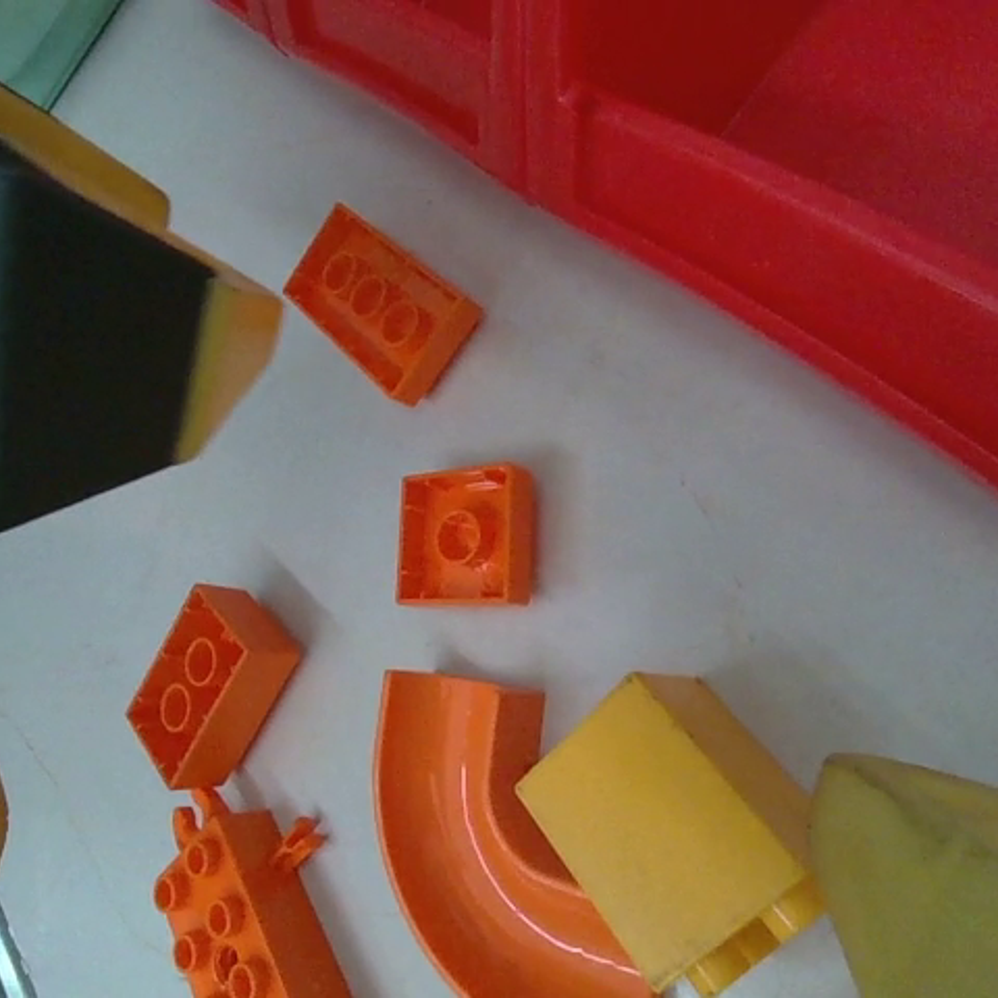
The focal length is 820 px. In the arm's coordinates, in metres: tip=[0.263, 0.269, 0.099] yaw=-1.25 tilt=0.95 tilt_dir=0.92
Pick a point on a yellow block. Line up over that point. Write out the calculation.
Yellow block: at (670, 811)
Spot straight below the gripper: (613, 772)
Error right in the image ≈ 0.010 m
Error up in the image ≈ -0.005 m
Image right, in the arm's axes = (cos(yaw), sin(yaw)) = (cos(-1.25), sin(-1.25)) = (0.315, -0.949)
Image up, in the arm's axes = (-sin(yaw), cos(yaw)) = (0.949, 0.315)
Move = error right · image right + error up · image up = 0.010 · (0.315, -0.949) + (-0.005) · (0.949, 0.315) = (-0.002, -0.011) m
Goal = tip + move = (0.263, 0.269) + (-0.002, -0.011) = (0.261, 0.258) m
Length of the move = √((-0.002)² + (-0.011)²) = 0.011 m
Lined up before moving (within 0.02 m)? 0.011 < 0.02, so yes
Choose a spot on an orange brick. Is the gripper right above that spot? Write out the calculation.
Orange brick: at (396, 317)
Spot straight below the gripper: (613, 772)
Error right in the image ≈ -0.064 m
Error up in the image ≈ 0.115 m
Image right, in the arm's axes = (cos(yaw), sin(yaw)) = (cos(-1.25), sin(-1.25)) = (0.315, -0.949)
Image up, in the arm's axes = (-sin(yaw), cos(yaw)) = (0.949, 0.315)
Move = error right · image right + error up · image up = -0.064 · (0.315, -0.949) + 0.115 · (0.949, 0.315) = (0.089, 0.097) m
Goal = tip + move = (0.263, 0.269) + (0.089, 0.097) = (0.352, 0.366) m
Length of the move = √(0.089² + 0.097²) = 0.132 m
Lined up (within 0.02 m)? 0.132 ≥ 0.02, so no
